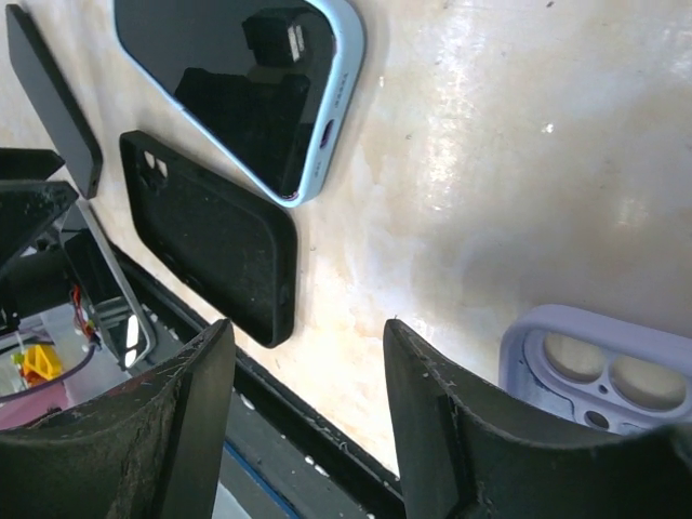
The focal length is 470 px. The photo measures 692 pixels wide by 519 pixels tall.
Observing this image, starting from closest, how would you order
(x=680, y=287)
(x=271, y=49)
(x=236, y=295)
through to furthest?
1. (x=680, y=287)
2. (x=271, y=49)
3. (x=236, y=295)

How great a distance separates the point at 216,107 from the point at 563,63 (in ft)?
0.436

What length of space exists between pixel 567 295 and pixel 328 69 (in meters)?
0.094

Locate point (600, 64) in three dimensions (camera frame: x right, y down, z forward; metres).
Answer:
(0.055, -0.042, 0.104)

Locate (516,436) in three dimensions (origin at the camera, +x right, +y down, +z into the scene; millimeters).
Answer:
(23, 24, 64)

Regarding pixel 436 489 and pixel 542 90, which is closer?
pixel 436 489

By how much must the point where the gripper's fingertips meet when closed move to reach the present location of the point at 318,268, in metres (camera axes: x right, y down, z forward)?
(0.000, -0.018, 0.050)

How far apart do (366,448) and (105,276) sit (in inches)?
12.03

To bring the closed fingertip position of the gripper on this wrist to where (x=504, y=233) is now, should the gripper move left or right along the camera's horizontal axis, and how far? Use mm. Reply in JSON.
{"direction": "right", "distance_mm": 56}

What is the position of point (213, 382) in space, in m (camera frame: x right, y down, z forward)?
(-0.033, 0.030, 0.114)

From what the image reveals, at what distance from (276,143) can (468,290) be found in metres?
0.086

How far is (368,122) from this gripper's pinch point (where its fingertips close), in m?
0.069

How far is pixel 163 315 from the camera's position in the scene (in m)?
0.360

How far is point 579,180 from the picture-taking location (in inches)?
4.53

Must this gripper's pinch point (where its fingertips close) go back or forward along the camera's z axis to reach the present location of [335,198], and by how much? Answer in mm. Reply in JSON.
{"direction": "forward", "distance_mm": 28}

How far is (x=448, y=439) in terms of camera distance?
0.080m

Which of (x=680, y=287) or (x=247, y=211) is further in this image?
(x=247, y=211)

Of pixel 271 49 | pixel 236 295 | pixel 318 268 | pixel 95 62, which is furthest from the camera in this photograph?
pixel 95 62

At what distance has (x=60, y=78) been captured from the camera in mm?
338

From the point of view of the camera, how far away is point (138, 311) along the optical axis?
1.242 ft

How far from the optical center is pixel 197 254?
26.6 cm

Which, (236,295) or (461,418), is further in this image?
(236,295)

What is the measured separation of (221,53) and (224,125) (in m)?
0.028

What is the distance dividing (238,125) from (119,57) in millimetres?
136

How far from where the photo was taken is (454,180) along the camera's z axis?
139 mm

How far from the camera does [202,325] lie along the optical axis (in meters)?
0.314

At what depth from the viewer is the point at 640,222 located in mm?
109
